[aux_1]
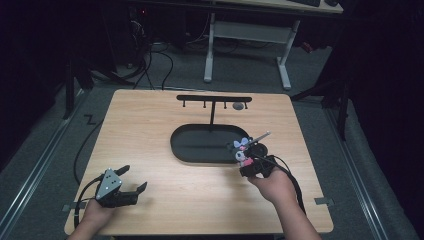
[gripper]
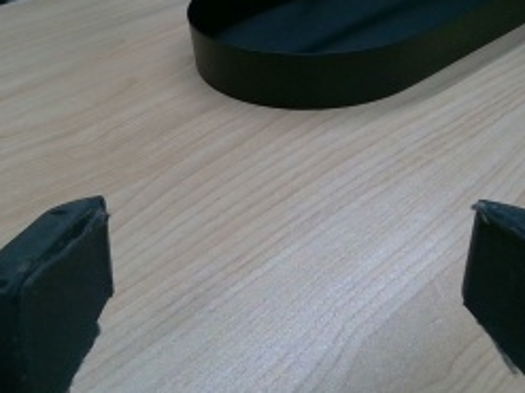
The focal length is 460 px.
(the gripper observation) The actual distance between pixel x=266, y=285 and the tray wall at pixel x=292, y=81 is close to 4.5 inches.
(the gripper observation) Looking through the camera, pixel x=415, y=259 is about 6.5 inches away.
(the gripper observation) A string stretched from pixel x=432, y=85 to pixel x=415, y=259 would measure 4.9 inches.
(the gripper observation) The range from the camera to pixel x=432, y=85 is 9.9 inches.
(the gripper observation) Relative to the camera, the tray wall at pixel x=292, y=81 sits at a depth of 9.2 inches.
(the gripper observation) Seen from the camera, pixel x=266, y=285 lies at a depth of 6.3 inches.
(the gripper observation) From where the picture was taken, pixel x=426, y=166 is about 8.0 inches away.
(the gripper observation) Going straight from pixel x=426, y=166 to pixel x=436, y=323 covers 3.1 inches.
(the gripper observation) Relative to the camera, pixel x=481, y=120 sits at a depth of 8.9 inches.
